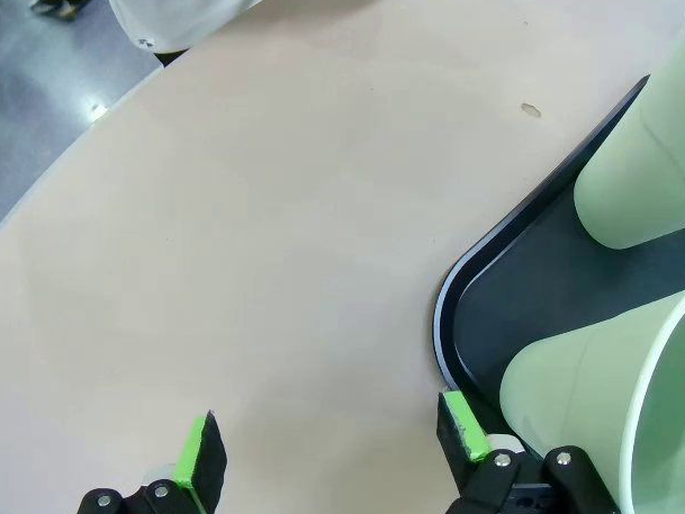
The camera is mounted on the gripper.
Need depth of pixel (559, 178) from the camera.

253 mm

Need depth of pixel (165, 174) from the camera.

278 mm

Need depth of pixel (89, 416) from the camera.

239 mm

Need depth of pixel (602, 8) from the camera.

299 mm

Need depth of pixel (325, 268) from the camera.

255 mm

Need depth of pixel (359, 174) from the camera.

268 mm

